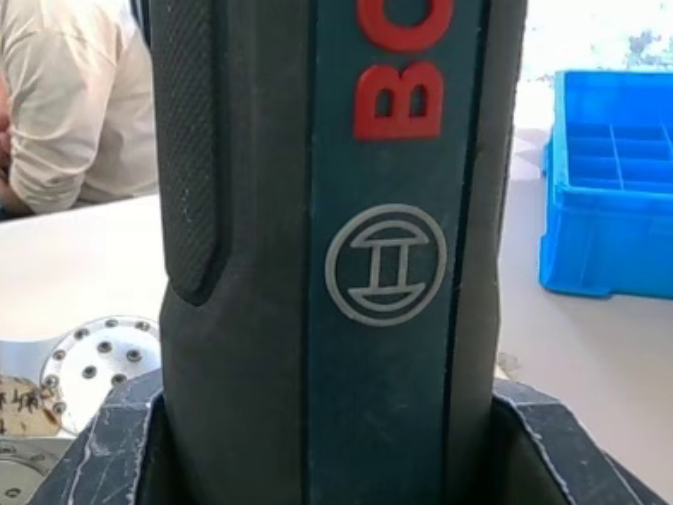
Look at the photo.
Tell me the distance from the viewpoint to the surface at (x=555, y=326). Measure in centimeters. 43.7cm.
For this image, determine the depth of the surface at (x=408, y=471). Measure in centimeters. 6.8cm.
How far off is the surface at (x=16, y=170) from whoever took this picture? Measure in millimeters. 998mm.
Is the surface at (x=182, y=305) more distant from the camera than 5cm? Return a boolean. True
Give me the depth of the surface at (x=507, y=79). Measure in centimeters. 6.5cm.
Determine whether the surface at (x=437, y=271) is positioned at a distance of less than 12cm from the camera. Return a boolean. True
